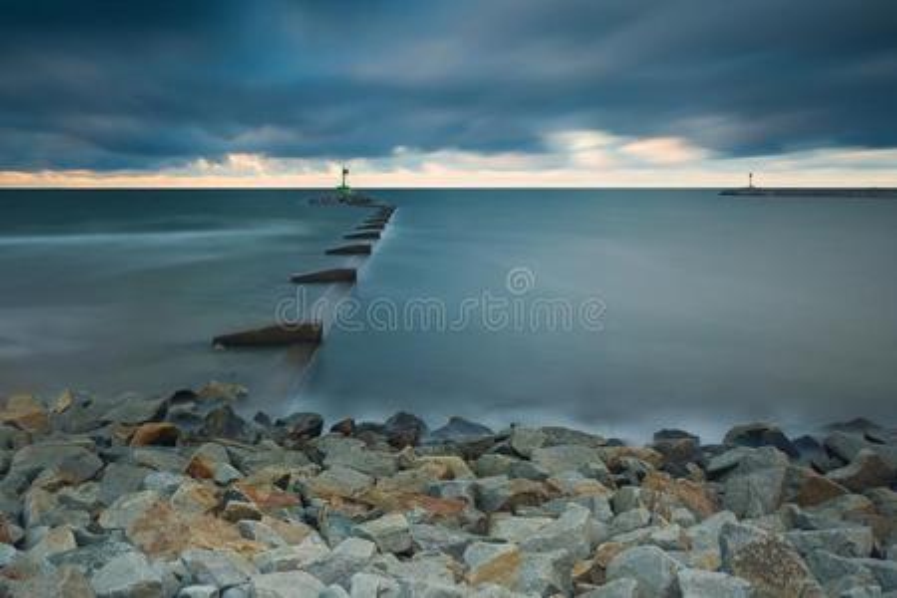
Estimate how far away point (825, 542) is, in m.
3.11
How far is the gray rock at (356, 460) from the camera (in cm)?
422.1
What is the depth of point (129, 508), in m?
3.19
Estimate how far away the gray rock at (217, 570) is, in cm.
259.8
